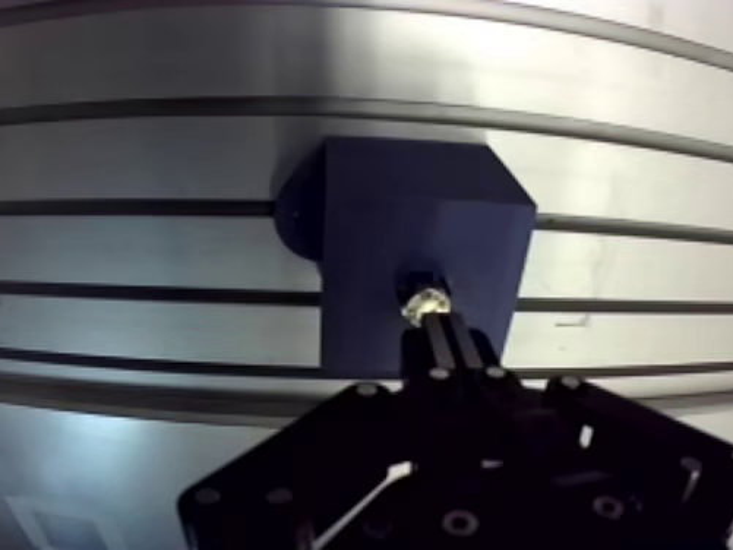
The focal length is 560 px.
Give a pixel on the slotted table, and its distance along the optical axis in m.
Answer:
(91, 160), 0.240 m

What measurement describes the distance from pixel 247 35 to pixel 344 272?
0.11m

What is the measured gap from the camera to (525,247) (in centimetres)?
19.8

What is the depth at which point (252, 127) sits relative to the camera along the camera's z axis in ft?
0.79

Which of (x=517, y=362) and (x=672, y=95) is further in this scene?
(x=517, y=362)

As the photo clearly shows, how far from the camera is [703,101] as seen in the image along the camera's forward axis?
0.24 meters

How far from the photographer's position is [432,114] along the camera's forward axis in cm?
24.5

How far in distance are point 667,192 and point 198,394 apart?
0.951 ft

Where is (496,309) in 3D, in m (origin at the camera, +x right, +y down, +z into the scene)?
(0.049, 0.013, 0.209)

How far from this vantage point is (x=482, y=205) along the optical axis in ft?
0.62

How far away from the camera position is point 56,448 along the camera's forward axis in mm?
325

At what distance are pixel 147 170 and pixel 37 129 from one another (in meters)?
0.06

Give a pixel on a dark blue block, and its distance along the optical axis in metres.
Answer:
(413,220), 0.190 metres

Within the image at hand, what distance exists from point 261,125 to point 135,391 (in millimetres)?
183

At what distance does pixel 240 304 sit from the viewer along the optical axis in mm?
287

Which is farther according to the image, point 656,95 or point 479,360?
point 656,95

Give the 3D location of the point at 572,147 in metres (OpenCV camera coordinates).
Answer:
(0.099, -0.061, 0.251)

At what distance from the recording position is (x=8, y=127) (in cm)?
22.6

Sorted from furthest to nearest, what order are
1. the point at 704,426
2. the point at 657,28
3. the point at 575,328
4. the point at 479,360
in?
1. the point at 704,426
2. the point at 575,328
3. the point at 657,28
4. the point at 479,360
